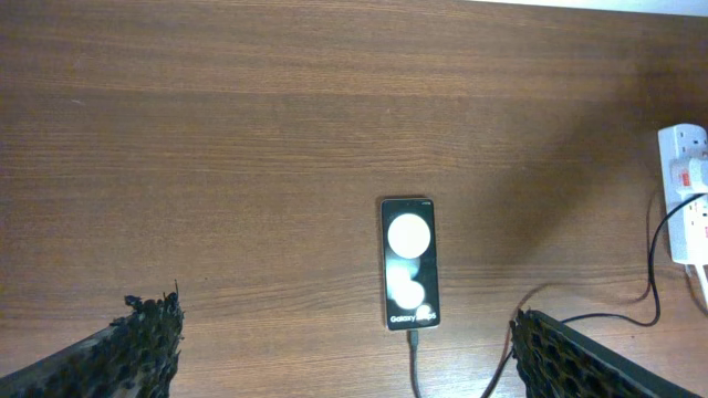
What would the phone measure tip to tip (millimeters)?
Around 164 millimetres, longest side.

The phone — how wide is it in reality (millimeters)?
The phone: about 70 millimetres.

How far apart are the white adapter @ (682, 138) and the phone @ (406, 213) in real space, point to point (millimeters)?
About 440 millimetres, straight-line.

